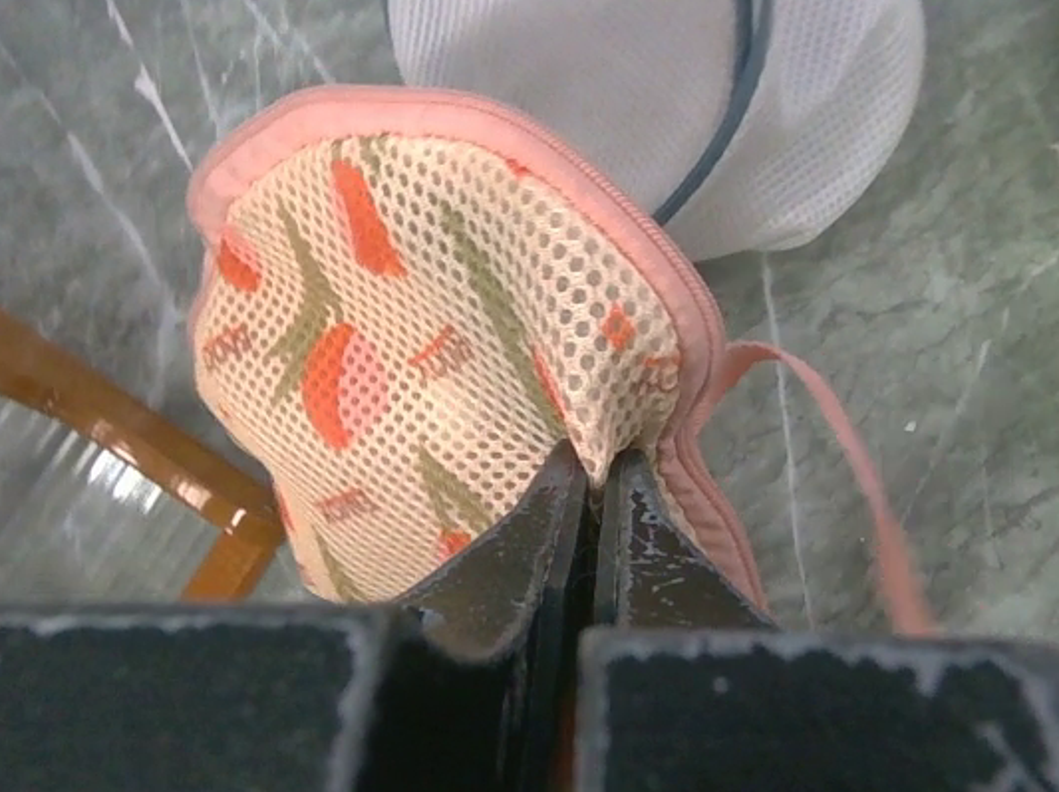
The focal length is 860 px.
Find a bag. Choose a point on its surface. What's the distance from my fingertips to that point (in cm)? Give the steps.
Where the fingertips would meet: pixel (608, 461), depth ≈ 14.9 cm
Bag: pixel (678, 12), depth ≈ 27.5 cm
Forward = object depth - fingertip depth = 27.5 - 14.9 = 12.6 cm
Right of the fingertips ≈ 1.7 cm
Down from the fingertips ≈ -12.9 cm
Straight-line distance = sqrt(forward^2 + right^2 + down^2) = sqrt(12.6^2 + 1.7^2 + (-12.9)^2) = 18.1 cm
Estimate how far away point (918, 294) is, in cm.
34.6
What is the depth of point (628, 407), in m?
0.133
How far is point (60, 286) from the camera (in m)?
0.366
